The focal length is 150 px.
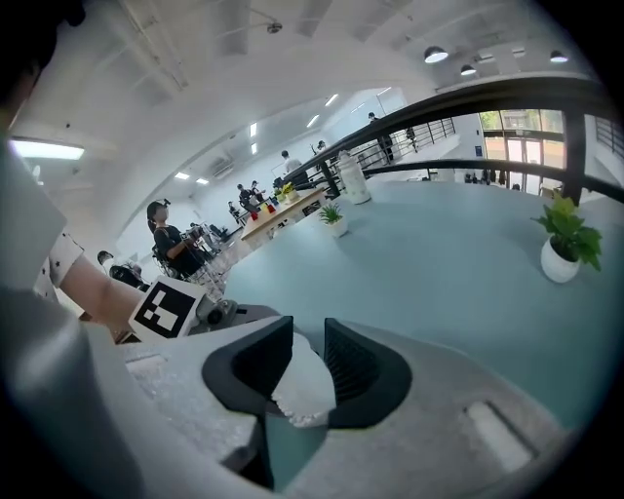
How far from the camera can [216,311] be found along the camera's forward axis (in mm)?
145

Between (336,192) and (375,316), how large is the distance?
131.1 centimetres

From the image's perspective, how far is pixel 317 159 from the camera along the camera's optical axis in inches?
47.88

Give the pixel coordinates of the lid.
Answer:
(304,387)

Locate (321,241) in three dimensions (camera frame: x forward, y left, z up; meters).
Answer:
(0.448, -0.040, 0.021)

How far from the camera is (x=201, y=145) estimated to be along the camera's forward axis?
1945 millimetres

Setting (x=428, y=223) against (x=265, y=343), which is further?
(x=428, y=223)

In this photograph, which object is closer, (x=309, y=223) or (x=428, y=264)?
(x=428, y=264)

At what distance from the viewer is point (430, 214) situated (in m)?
0.290

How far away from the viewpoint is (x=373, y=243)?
1.054 ft

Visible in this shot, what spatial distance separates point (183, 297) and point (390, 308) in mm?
265

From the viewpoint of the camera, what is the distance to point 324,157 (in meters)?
1.118

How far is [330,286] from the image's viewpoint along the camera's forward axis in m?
0.286

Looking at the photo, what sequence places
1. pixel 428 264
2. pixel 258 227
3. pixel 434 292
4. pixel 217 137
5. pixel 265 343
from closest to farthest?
pixel 265 343, pixel 434 292, pixel 428 264, pixel 258 227, pixel 217 137

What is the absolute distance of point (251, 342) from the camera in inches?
2.56

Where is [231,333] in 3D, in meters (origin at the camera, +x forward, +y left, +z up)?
(0.069, 0.042, -0.047)

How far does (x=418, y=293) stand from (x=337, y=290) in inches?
5.34

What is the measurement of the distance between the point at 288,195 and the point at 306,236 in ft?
3.670
